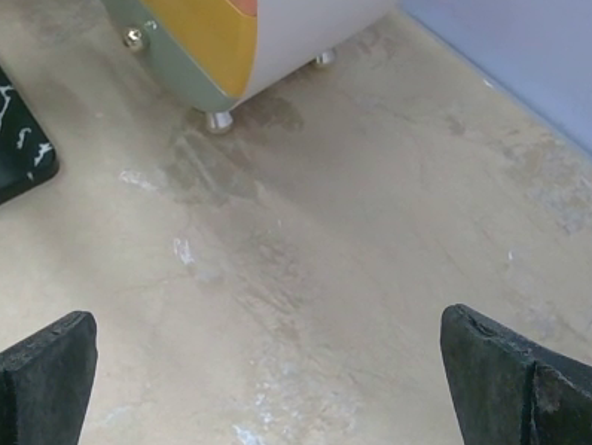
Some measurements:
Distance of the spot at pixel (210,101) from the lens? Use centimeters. 45.3 centimeters
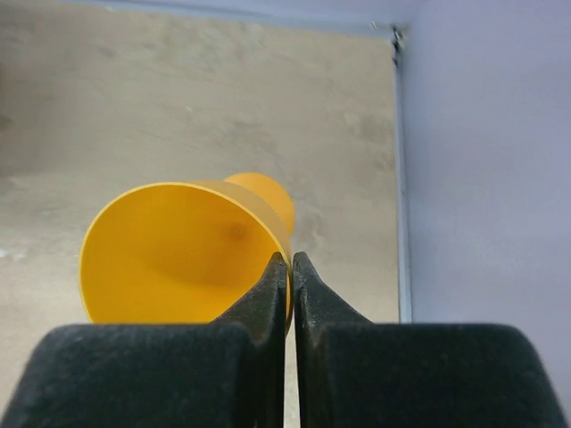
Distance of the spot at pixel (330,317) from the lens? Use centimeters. 7.9 centimeters
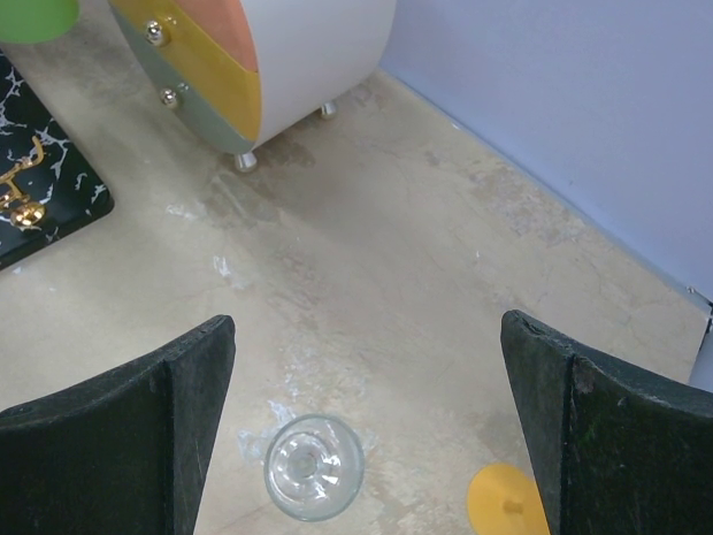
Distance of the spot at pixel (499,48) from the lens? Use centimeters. 51.8 centimeters
